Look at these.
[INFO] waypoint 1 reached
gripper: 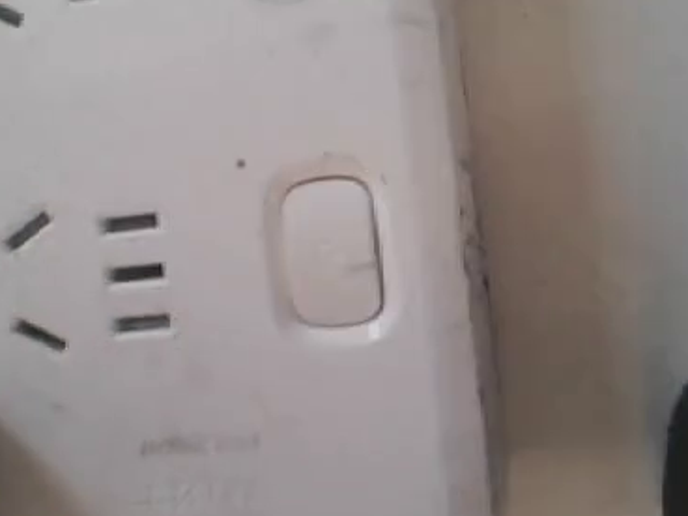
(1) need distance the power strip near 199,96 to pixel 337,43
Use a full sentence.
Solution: The power strip near 199,96 and pixel 337,43 sit about 1.7 cm from each other.
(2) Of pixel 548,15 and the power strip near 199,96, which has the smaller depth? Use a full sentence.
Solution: Checking pixel 548,15 against the power strip near 199,96, the one with less depth is the power strip near 199,96.
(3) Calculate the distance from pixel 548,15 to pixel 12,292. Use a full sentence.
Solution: Measured point to point, pixel 548,15 and pixel 12,292 are 8.5 cm apart.
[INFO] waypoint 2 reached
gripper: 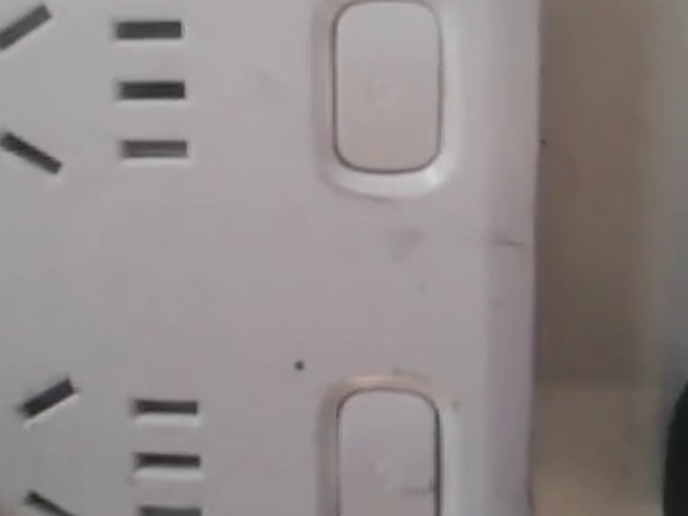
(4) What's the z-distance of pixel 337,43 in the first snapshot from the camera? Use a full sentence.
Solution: The image puts pixel 337,43 in the first snapshot at a depth of 10.3 cm.
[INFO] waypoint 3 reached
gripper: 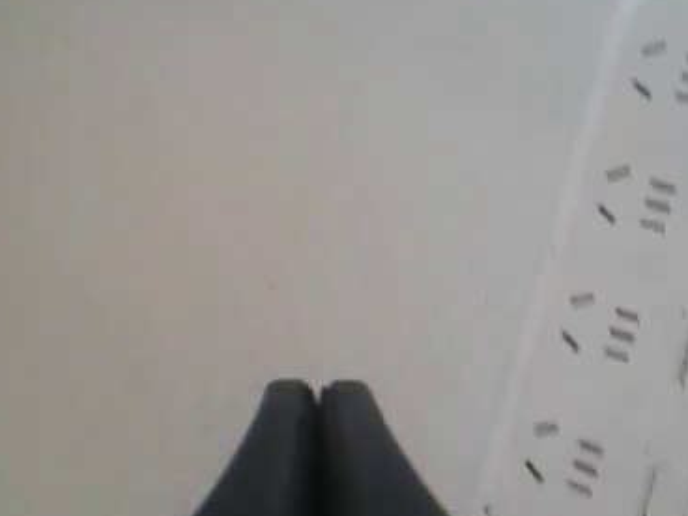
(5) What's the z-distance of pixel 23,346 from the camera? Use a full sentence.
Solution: Pixel 23,346 sits 40.4 cm from the camera.
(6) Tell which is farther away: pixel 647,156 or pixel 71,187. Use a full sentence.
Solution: Between pixel 71,187 and pixel 647,156, the one that lies farther from the camera is pixel 71,187.
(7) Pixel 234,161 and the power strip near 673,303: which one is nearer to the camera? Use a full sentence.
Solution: In the depth comparison of pixel 234,161 and the power strip near 673,303, the closer one is the power strip near 673,303.
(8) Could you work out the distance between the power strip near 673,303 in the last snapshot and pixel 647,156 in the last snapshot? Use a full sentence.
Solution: The straight-line distance between the power strip near 673,303 in the last snapshot and pixel 647,156 in the last snapshot is 4.9 cm.
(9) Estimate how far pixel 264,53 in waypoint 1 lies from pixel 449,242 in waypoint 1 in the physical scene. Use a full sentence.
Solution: Pixel 449,242 in waypoint 1 and pixel 264,53 in waypoint 1 sit about 3.0 cm from each other.
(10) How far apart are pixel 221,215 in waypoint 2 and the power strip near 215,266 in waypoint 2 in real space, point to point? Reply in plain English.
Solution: Straight-line distance, pixel 221,215 in waypoint 2 to the power strip near 215,266 in waypoint 2: 0.5 cm.
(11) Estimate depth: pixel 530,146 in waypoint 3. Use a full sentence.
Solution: Pixel 530,146 in waypoint 3 lies at roughly 34.5 cm from the camera.
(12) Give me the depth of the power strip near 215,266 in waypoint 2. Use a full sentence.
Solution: The camera sees the power strip near 215,266 in waypoint 2 at a depth of 9.5 cm.
